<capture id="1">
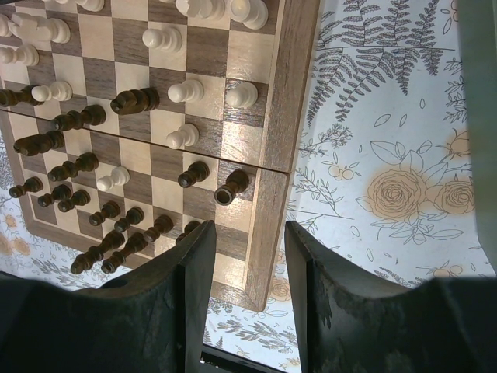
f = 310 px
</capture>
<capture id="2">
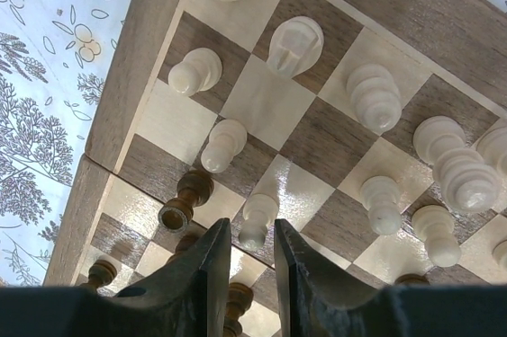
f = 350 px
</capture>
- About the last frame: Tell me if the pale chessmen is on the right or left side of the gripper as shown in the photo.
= right
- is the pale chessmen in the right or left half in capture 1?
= left
